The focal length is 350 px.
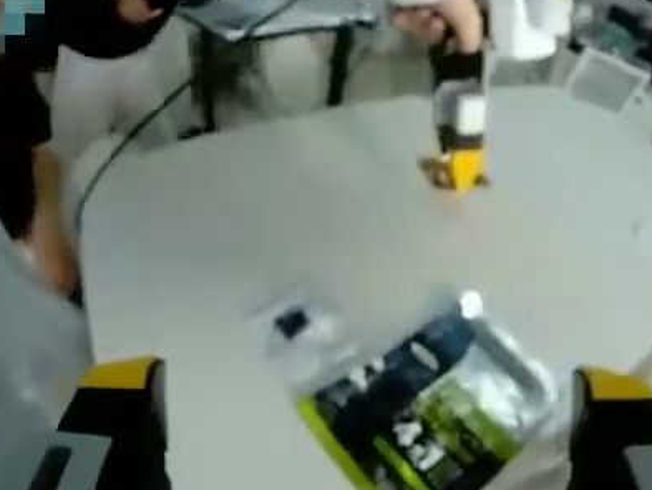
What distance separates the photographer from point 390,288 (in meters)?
0.280

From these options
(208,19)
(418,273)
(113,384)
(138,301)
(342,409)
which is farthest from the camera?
(208,19)

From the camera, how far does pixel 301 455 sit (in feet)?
0.604

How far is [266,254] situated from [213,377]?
0.386ft

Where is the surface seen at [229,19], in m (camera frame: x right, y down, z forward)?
(-0.168, -0.354, 0.467)

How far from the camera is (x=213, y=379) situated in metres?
0.216

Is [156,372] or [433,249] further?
[433,249]

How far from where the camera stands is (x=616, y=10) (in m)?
1.944

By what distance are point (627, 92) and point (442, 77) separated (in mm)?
1763

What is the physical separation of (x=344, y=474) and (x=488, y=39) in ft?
1.023

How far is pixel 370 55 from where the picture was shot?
10.202ft

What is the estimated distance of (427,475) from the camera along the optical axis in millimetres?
172

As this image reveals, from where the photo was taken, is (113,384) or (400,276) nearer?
(113,384)

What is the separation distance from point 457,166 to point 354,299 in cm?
13.7

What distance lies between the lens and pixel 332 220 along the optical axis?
13.20 inches

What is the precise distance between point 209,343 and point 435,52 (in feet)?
0.923

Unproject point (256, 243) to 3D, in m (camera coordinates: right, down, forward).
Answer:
(-0.061, -0.001, 0.307)

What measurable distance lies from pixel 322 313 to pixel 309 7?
1.713ft

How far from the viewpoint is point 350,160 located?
414 millimetres

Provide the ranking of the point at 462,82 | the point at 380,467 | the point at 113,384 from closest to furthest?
the point at 113,384 < the point at 380,467 < the point at 462,82

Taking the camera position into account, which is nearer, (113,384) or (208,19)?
(113,384)

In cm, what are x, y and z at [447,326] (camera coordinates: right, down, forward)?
(9.0, 6.4, 25.2)

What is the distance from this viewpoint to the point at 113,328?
0.760ft
